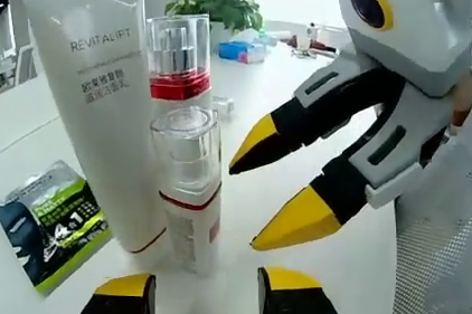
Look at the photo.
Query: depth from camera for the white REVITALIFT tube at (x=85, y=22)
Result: 73 mm.
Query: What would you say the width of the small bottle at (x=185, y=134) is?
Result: 31 mm.
